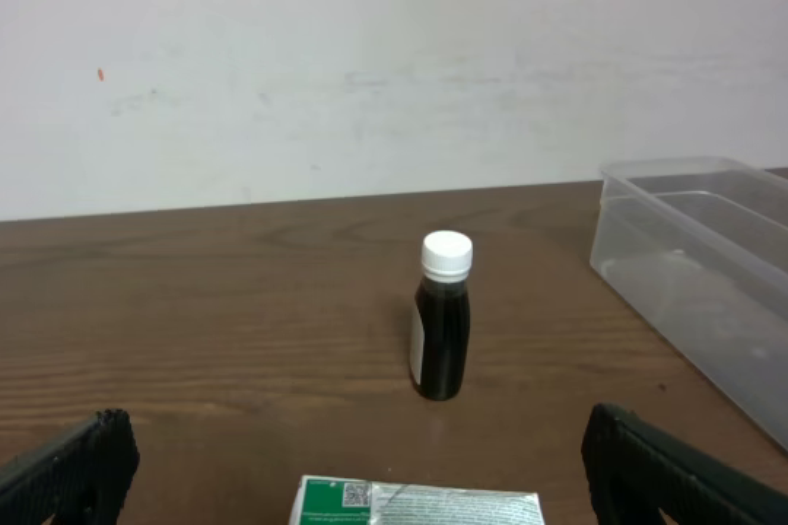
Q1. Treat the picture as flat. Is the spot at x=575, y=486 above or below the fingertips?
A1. The spot at x=575, y=486 appears below the fingertips in the picture.

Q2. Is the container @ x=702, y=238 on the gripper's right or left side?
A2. Right!

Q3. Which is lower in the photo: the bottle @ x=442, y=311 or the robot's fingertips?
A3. In the photo, the robot's fingertips appear lower than the bottle @ x=442, y=311.

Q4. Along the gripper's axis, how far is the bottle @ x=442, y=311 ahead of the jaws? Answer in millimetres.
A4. 177 mm forward.

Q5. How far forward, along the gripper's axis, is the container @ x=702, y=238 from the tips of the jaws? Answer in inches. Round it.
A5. Approx. 9 in.

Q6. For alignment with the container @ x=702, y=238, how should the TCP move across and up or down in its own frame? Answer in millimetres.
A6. It's 236 mm right and 50 mm down.

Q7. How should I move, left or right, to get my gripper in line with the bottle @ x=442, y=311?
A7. Right, I think.

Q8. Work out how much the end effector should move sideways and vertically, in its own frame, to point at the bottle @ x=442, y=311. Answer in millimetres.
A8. Shift 58 mm right and 82 mm down.

